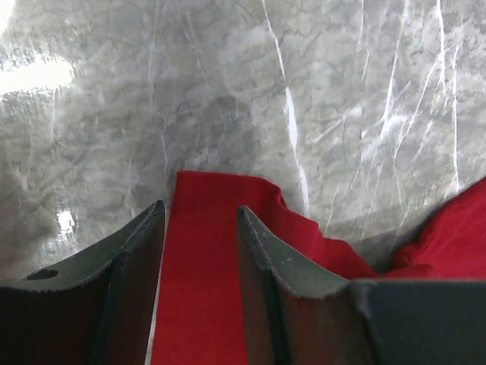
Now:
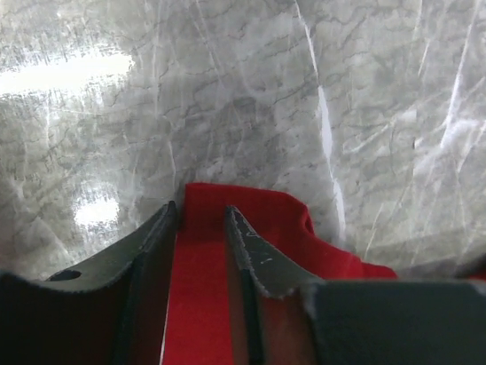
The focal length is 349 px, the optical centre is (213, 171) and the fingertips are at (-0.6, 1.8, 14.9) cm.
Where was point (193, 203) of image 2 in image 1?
[183, 189]
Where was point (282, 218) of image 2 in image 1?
[260, 200]
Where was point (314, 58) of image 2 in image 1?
[282, 64]
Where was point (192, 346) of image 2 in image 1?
[180, 321]
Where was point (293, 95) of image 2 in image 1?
[266, 94]
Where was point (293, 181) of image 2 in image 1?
[267, 168]
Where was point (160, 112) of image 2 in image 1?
[154, 109]
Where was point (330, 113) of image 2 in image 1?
[295, 109]
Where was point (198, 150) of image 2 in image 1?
[187, 142]
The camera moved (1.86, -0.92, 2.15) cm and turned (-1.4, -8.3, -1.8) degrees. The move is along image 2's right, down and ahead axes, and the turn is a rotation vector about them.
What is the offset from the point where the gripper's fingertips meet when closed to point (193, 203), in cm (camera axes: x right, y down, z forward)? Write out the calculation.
In image 1: (183, 189)
Lens distortion: small
With the camera's turn undone = (183, 189) rotated by (1.4, 8.3, 1.8) degrees = (233, 180)
Disparity in x = 233 - 193 = 40 px
Pixels from centre = 233 - 213 = 20 px
Depth = (focal length × move right - pixels from centre × move ahead) / disparity = (349 × 1.86 - 20 × 2.15) / 40 = (649.14 - 43) / 40 = 606.14 / 40 = 15.2 cm
Right of the camera = (x - centre x) × depth / focal length = (193 - 213) × 15.2 / 349 = -0.9 cm
Down from the camera = (y - centre y) × depth / focal length = (203 - 171) × 15.2 / 349 = 1.4 cm
Offset = (right, down, depth) - fingertips = (-0.9, 1.4, 15.2) - (-0.6, 1.8, 14.9) = (-0.3, -0.4, 0.3) cm
Between the fingers? yes
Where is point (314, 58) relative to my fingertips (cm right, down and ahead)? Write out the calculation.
In image 1: (282, 64)
Lens distortion: small
With the camera's turn undone = (282, 64) rotated by (1.4, 8.3, 1.8) degrees = (341, 53)
Disparity in x = 341 - 314 = 27 px
Pixels from centre = 341 - 213 = 128 px
Depth = (focal length × move right - pixels from centre × move ahead) / disparity = (349 × 1.86 - 128 × 2.15) / 27 = (649.14 - 275.2) / 27 = 373.94 / 27 = 13.8 cm
Right of the camera = (x - centre x) × depth / focal length = (314 - 213) × 13.8 / 349 = 4.0 cm
Down from the camera = (y - centre y) × depth / focal length = (58 - 171) × 13.8 / 349 = -4.5 cm
Offset = (right, down, depth) - fingertips = (4.0, -4.5, 13.8) - (-0.6, 1.8, 14.9) = (4.6, -6.3, -1.1) cm
Between the fingers? no
